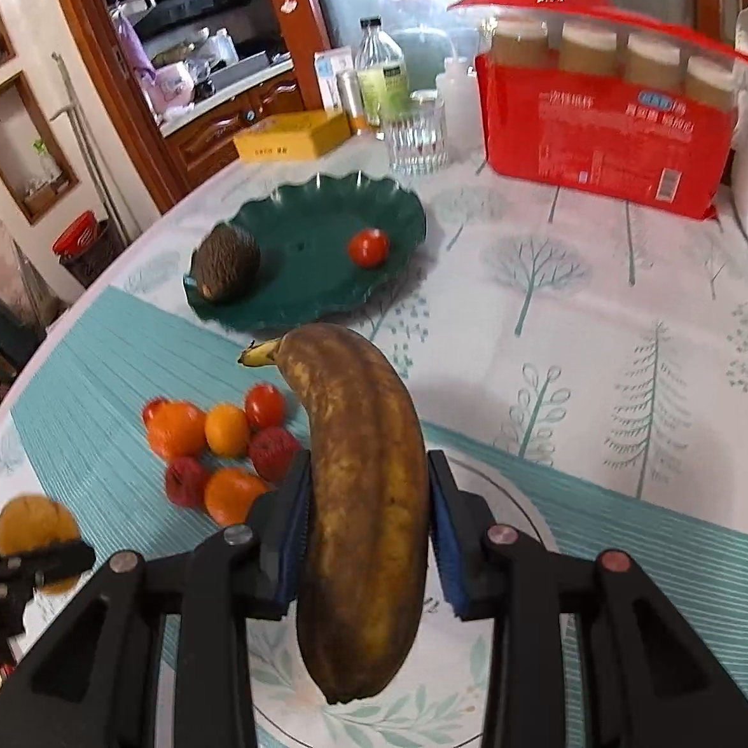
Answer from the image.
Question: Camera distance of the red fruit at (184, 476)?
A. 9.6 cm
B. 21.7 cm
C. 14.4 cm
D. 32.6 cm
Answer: B.

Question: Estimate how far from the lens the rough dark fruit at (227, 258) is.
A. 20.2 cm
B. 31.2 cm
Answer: B.

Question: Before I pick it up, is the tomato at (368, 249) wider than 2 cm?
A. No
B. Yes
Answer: B.

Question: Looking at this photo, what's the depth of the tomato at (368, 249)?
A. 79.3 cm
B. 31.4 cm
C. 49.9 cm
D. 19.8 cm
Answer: B.

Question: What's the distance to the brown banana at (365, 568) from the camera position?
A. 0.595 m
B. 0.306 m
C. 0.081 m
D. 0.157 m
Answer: C.

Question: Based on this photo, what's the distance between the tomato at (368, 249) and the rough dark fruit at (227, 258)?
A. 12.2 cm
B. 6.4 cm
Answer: A.

